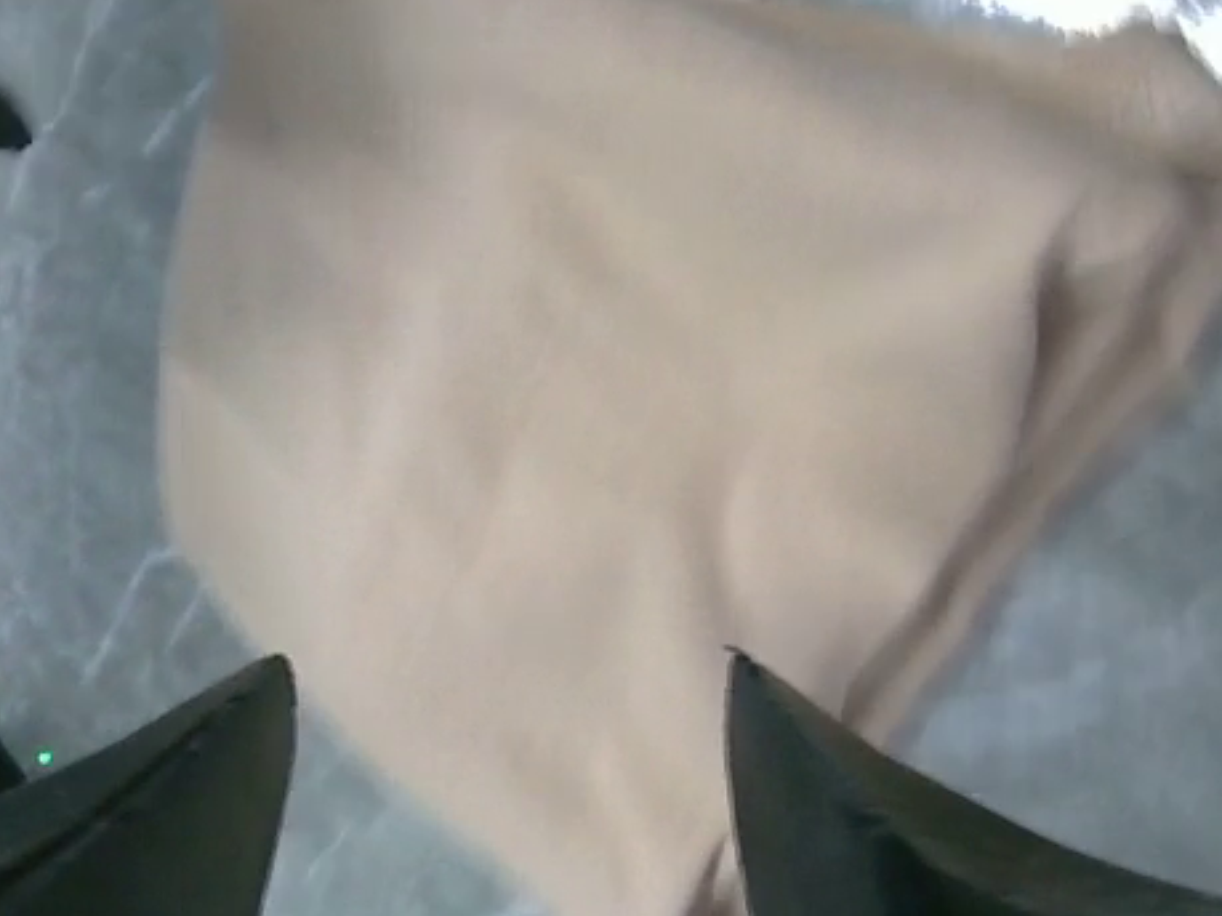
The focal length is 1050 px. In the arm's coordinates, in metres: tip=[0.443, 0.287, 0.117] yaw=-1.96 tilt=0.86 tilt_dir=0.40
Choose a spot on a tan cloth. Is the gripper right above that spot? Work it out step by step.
Tan cloth: pixel (637, 320)
Spot straight below the gripper: (746, 567)
Gap right in the picture ≈ -0.027 m
Gap up in the picture ≈ 0.044 m
Picture right, in the arm's axes = (cos(yaw), sin(yaw)) = (cos(-1.96), sin(-1.96)) = (-0.379, -0.925)
Picture up, in the arm's axes = (-sin(yaw), cos(yaw)) = (0.925, -0.379)
Move = gap right × picture right + gap up × picture up = -0.027 × (-0.379, -0.925) + 0.044 × (0.925, -0.379) = (0.051, 0.008) m
Target = tip + move = (0.443, 0.287) + (0.051, 0.008) = (0.494, 0.295) m
Distance to move = √(0.051² + 0.008²) = 0.052 m
Lined up (within 0.02 m)? 0.052 ≥ 0.02, so no
